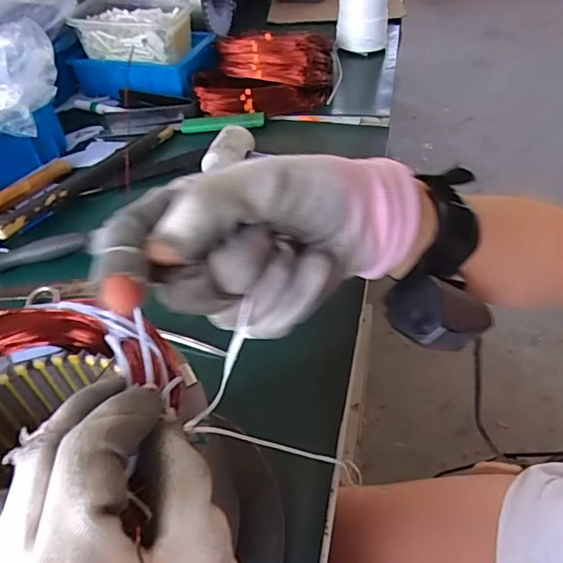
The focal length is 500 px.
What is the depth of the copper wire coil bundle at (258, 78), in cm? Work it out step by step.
Edges: (197, 74), (340, 77)
Actual span ≈ 21.6 cm
Span in the image = √((340 - 197)² + (77 - 74)²) = 143 px
Depth = focal length × actual span / span in the image = 500 × 21.6 / 143 = 75.5 cm
